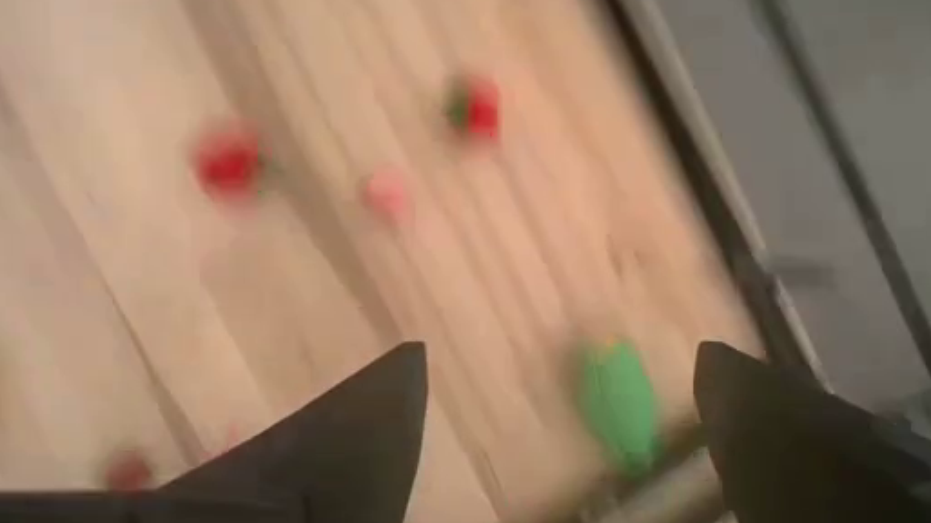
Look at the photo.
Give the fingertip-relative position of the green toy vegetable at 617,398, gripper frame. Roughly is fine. Should be 7cm right, 19cm down and 28cm forward.
